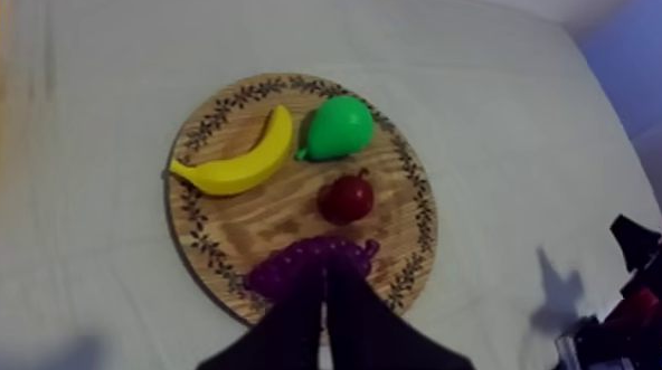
Question: Could you estimate how far the point at <483, 267> is from the camera?
Answer: 22.0 in

Question: Give me the direct distance from the point at <483, 267> to the point at <473, 79>.
Answer: 15.4 in

Question: Tell me the distance from the viewpoint to the point at <473, 79>.
Answer: 30.8 in

Question: distance from camera to the point at <340, 110>?
Answer: 19.8 in

Question: Please estimate how far the point at <300, 215> lies from the point at <522, 367>.
Answer: 14.2 in

